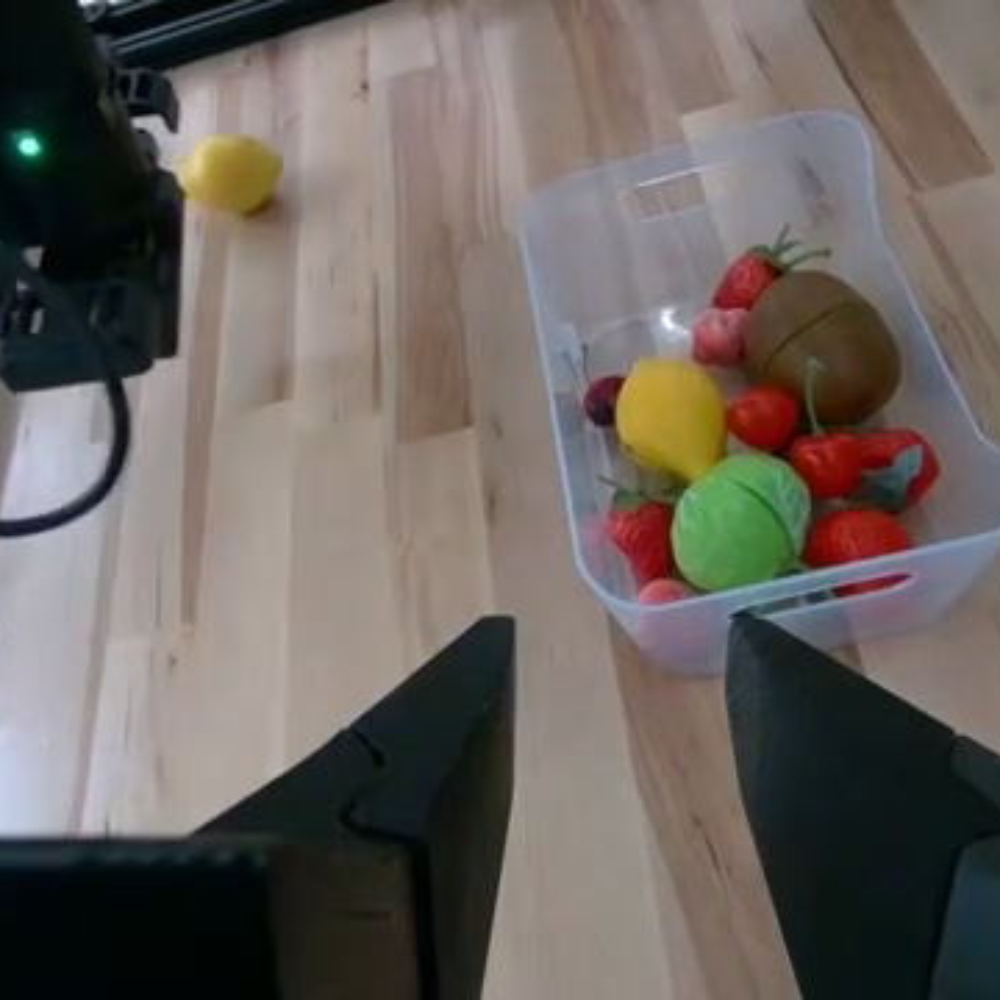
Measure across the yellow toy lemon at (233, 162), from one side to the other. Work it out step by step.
Physical size ≈ 4.2 cm
Opposite edges: (216, 206), (244, 137)
Size in the image = √((244 - 216)² + (206 - 137)²) = 74 px
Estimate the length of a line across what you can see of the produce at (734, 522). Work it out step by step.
Physical size ≈ 4.4 cm
Opposite edges: (676, 522), (806, 522)
Size in the image = 806 - 676 = 130 px
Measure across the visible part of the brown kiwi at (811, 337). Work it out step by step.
Physical size ≈ 6.2 cm
Opposite edges: (756, 302), (892, 389)
Size in the image = √((892 - 756)² + (389 - 302)²) = 161 px
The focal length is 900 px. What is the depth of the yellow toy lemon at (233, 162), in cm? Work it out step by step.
Distance from the camera = focal length · physical size / size in the image = 900 · 4.2 / 74 = 51.1 cm
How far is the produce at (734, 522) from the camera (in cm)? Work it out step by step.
Distance from the camera = focal length · physical size / size in the image = 900 · 4.4 / 130 = 30.5 cm
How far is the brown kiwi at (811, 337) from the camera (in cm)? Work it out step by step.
Distance from the camera = focal length · physical size / size in the image = 900 · 6.2 / 161 = 34.7 cm
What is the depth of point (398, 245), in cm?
47.9
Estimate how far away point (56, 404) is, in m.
0.47
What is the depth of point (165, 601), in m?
0.40
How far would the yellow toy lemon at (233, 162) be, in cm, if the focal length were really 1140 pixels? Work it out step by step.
Distance from the camera = focal length · physical size / size in the image = 1140 · 4.2 / 74 = 64.7 cm
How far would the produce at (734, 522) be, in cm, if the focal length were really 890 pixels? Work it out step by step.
Distance from the camera = focal length · physical size / size in the image = 890 · 4.4 / 130 = 30.1 cm
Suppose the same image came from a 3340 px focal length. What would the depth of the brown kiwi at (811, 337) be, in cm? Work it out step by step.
Distance from the camera = focal length · physical size / size in the image = 3340 · 6.2 / 161 = 128.6 cm
